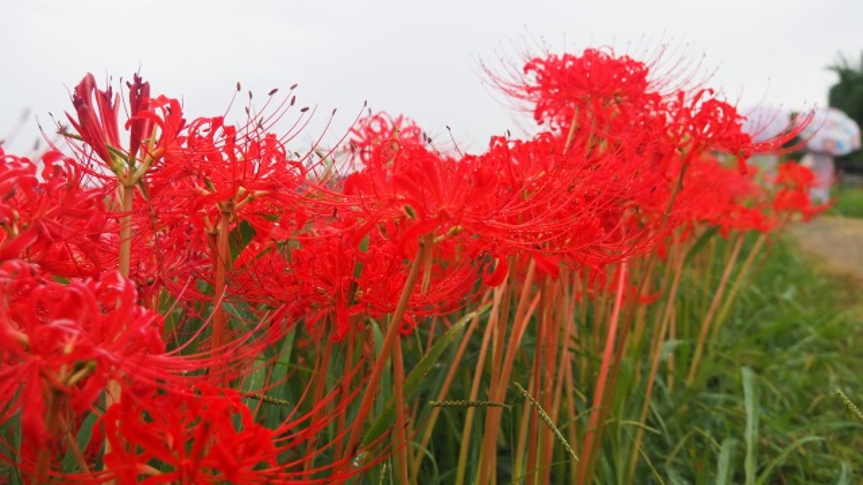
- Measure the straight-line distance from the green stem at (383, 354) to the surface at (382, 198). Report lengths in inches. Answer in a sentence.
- The Euclidean distance from the green stem at (383, 354) to the surface at (382, 198) measures 5.2 inches.
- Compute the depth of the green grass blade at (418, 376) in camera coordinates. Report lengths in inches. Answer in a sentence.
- The distance from the camera to the green grass blade at (418, 376) is 47.6 inches.
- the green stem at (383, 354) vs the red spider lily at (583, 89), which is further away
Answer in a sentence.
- Seen from the camera, of the green stem at (383, 354) and the red spider lily at (583, 89) the further one is the red spider lily.
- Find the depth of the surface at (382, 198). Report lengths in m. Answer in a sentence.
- The surface at (382, 198) has a depth from the camera of 1.107 metres.
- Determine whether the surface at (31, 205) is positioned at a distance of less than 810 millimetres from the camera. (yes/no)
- no
